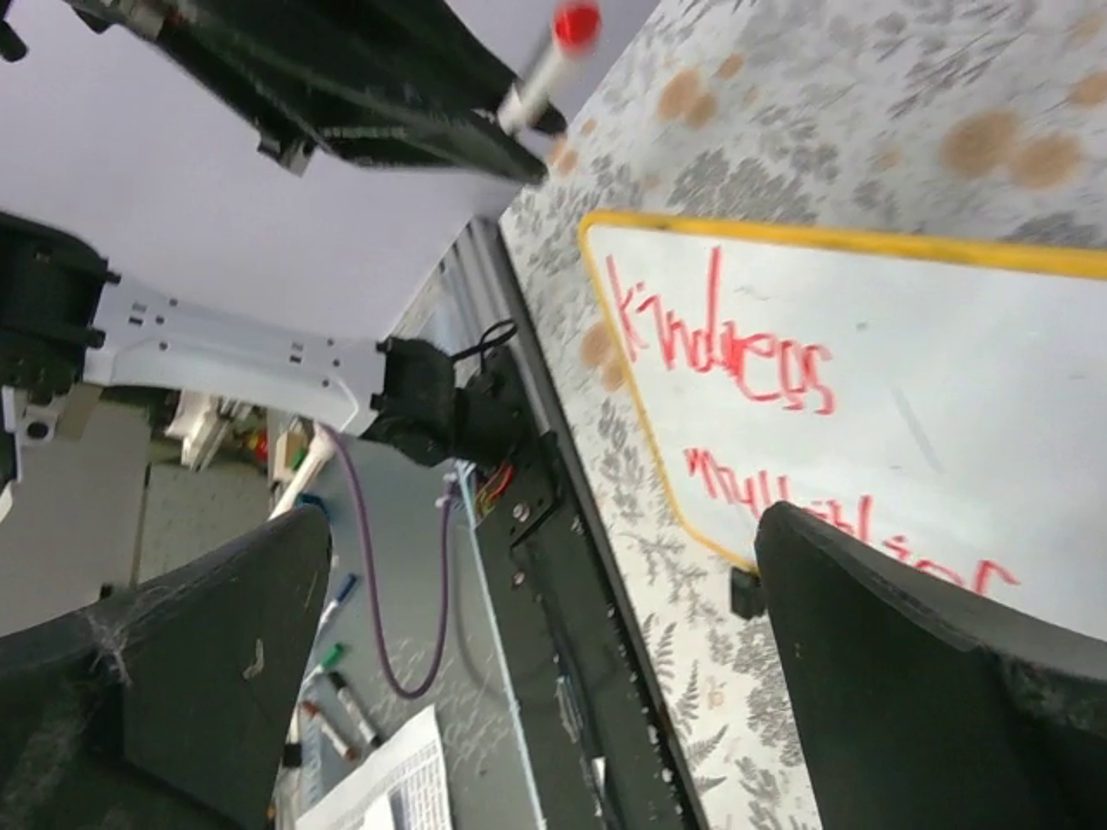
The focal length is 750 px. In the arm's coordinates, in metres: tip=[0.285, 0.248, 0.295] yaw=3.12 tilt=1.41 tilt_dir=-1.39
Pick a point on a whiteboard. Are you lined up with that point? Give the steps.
Whiteboard: pixel (995, 402)
Spot straight below the gripper: (1064, 650)
Offset right in the picture ≈ 0.043 m (measured in the arm's xy plane; from this camera angle, the point appears left of the landing spot)
Offset up in the picture ≈ 0.055 m
Picture right, in the arm's axes = (cos(yaw), sin(yaw)) = (cos(3.12), sin(3.12)) = (-1.000, 0.022)
Picture up, in the arm's axes = (-sin(yaw), cos(yaw)) = (-0.022, -1.000)
Move = offset right × picture right + offset up × picture up = 0.043 × (-1.000, 0.022) + 0.055 × (-0.022, -1.000) = (-0.044, -0.054) m
Goal = tip + move = (0.285, 0.248) + (-0.044, -0.054) = (0.241, 0.194) m
Distance to move = √((-0.044)² + (-0.054)²) = 0.070 m
Lined up (within 0.02 m)? 0.070 ≥ 0.02, so no
